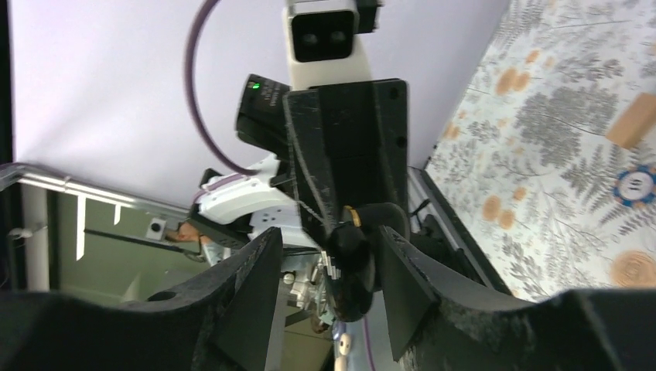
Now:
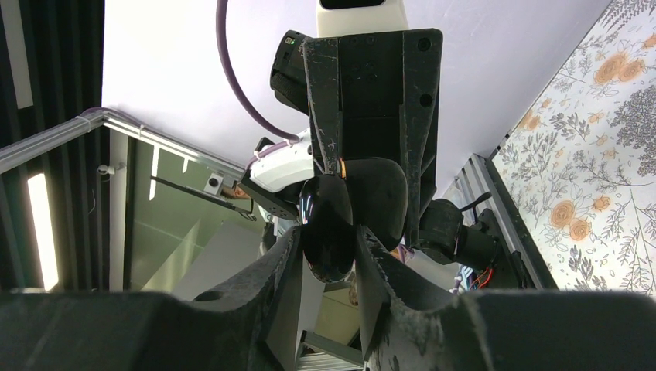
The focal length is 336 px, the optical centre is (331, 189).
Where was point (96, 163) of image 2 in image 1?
[6, 227]
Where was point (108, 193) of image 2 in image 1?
[24, 259]
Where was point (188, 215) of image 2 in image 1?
[126, 268]
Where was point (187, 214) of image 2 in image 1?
[125, 267]
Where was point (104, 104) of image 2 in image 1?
[17, 159]
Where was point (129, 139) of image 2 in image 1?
[49, 194]
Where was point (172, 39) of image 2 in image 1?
[96, 84]
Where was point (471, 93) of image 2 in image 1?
hidden
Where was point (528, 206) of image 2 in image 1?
[463, 206]
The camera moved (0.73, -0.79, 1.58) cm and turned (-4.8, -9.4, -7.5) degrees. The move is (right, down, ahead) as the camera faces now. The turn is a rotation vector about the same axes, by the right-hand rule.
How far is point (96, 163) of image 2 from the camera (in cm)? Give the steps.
Match in image 1: (6, 227)
Lens distortion: small
With the camera's turn undone = (6, 227) rotated by (4.8, 9.4, 7.5) degrees = (99, 162)
Shift in x = 99 - 96 = 3 px, too small to triangulate
Depth by eye ≈ 268.0 cm
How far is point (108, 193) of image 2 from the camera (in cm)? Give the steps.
Match in image 1: (24, 259)
Lens distortion: small
With the camera's turn undone = (24, 259) rotated by (4.8, 9.4, 7.5) degrees = (111, 192)
Shift in x = 111 - 108 = 3 px, too small to triangulate
Depth by eye ≈ 297.3 cm
